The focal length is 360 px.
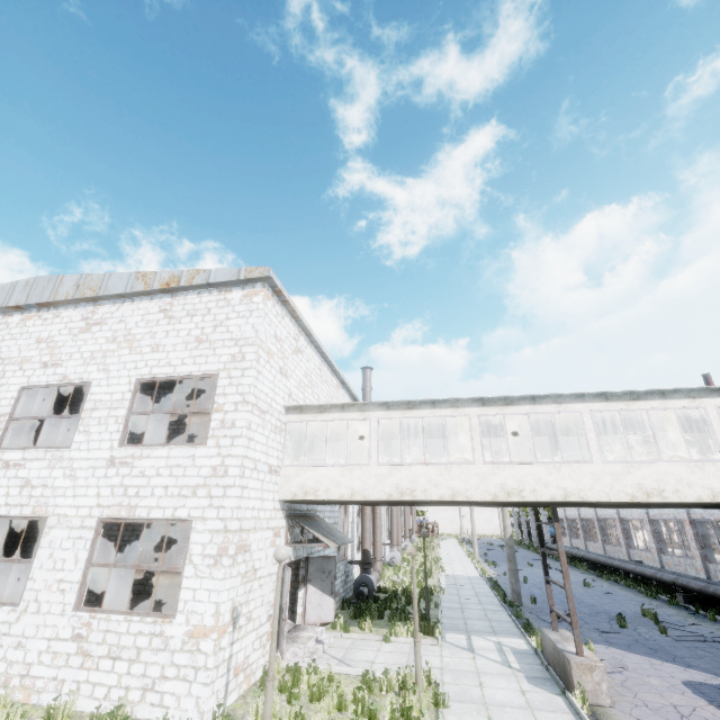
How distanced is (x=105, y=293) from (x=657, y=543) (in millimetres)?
34308

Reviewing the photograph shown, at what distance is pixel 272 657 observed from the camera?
6.68 m

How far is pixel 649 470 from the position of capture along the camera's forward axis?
32.2 feet

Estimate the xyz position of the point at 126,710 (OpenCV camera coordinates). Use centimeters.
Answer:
(-483, 725, 745)

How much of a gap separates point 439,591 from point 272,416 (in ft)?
52.9

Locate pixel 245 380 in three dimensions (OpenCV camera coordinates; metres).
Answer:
(-3.31, 0.60, 10.44)

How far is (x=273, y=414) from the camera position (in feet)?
38.2

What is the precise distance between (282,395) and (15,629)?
346 inches

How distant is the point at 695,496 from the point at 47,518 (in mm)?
17497

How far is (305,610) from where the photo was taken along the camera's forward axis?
13109 mm

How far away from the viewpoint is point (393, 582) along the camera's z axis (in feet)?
70.4

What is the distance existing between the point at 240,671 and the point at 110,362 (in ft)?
31.4

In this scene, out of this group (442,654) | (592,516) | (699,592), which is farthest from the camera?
(592,516)

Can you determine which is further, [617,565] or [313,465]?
[617,565]

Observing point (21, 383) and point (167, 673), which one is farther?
point (21, 383)

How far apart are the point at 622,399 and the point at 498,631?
33.3ft

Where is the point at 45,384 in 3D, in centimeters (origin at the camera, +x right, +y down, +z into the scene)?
(-1041, 80, 1191)

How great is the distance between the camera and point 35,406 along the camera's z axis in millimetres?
21641

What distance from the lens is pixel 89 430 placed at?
10.9 metres

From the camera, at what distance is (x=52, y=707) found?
7.53 metres

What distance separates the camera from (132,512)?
31.3 ft

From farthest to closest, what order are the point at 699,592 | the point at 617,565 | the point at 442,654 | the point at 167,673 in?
the point at 617,565 > the point at 699,592 > the point at 442,654 > the point at 167,673

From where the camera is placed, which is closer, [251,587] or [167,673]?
[167,673]
